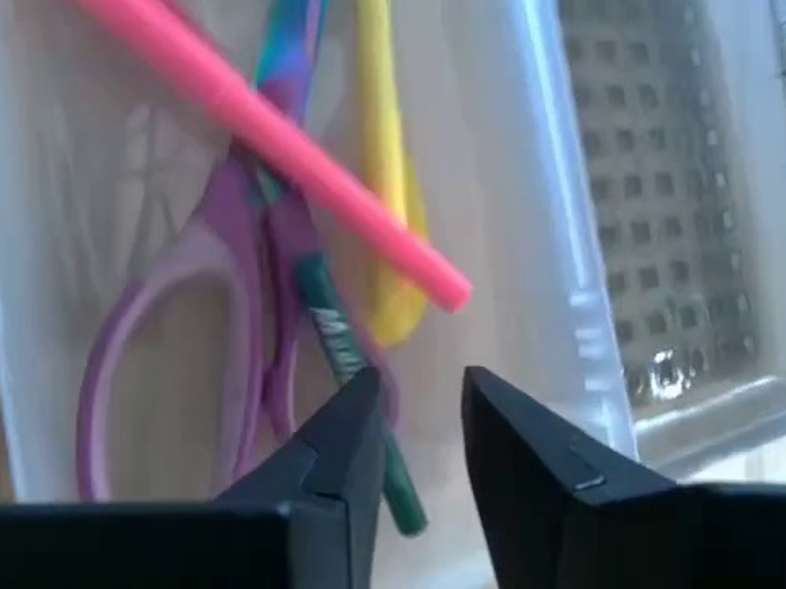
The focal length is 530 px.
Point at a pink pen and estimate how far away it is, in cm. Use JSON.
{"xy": [177, 51], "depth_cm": 12.0}
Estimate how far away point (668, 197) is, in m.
0.200
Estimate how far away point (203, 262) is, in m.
0.123
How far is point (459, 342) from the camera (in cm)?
16.0
